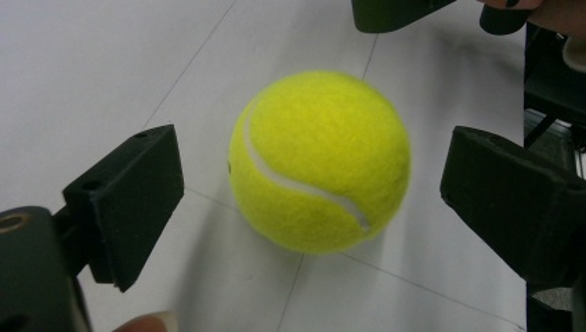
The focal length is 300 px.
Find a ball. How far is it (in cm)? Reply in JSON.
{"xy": [318, 161], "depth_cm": 8.5}
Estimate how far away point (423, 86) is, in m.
0.193
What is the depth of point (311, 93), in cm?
9.2
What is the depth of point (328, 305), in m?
0.126
